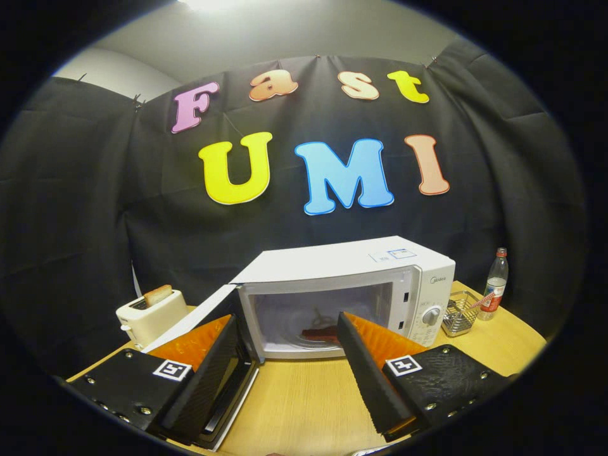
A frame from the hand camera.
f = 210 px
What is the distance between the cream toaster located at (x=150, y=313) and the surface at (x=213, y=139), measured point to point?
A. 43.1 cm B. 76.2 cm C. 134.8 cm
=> B
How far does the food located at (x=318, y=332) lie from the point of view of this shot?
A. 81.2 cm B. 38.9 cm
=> B
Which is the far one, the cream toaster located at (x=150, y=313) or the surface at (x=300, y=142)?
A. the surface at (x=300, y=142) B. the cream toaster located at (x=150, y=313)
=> A
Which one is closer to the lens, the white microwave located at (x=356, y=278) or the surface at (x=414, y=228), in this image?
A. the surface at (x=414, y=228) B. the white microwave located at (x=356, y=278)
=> B
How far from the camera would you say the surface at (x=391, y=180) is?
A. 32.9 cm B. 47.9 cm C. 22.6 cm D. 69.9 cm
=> D
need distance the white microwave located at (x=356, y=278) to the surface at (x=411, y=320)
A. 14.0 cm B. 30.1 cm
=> A
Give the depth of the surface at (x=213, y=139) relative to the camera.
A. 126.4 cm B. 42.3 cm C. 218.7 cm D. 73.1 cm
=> D
